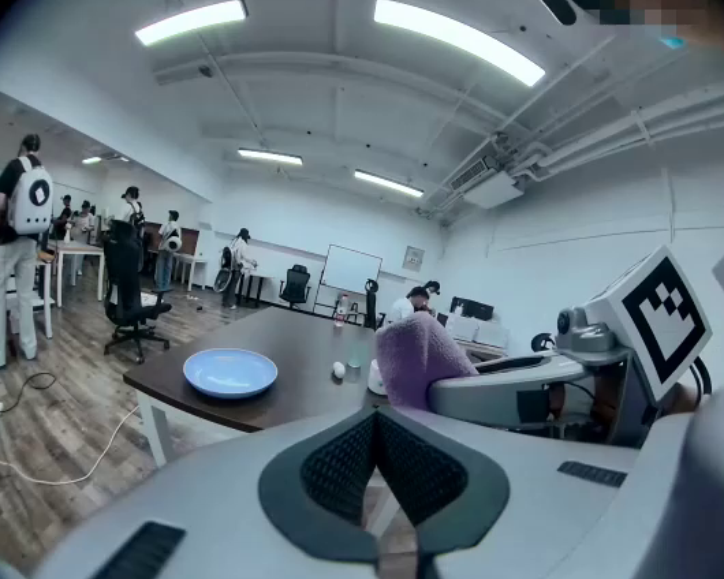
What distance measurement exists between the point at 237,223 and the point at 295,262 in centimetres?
185.0

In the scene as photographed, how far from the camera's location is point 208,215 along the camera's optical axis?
4612 millimetres

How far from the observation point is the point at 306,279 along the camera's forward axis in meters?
4.610

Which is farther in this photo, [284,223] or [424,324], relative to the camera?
[284,223]

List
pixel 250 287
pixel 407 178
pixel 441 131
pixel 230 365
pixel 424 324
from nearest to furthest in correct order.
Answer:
pixel 424 324, pixel 230 365, pixel 441 131, pixel 407 178, pixel 250 287

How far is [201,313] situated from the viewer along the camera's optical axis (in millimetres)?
3069

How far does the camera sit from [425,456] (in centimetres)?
6.3

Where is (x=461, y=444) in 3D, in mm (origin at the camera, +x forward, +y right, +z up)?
(59, 36, -57)

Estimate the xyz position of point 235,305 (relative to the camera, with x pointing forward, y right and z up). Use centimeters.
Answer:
(417.2, -277.1, -30.5)

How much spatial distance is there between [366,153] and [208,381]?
4330mm

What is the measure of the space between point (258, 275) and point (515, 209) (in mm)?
5020

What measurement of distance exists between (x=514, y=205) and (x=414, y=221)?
2553mm

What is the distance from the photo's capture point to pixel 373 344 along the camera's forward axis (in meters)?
1.174

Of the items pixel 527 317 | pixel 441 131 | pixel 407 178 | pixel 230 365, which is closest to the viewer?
pixel 230 365

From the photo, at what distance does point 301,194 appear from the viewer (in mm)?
4826

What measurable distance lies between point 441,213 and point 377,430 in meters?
5.575

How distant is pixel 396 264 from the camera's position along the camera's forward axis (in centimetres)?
504.4

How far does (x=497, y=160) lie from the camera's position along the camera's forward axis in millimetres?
2338

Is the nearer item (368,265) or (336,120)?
(336,120)

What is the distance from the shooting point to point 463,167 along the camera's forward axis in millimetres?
2909

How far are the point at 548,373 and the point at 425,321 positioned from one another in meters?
0.086

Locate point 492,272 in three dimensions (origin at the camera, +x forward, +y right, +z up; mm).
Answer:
(3043, 2131, 313)

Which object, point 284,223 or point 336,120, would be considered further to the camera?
point 284,223
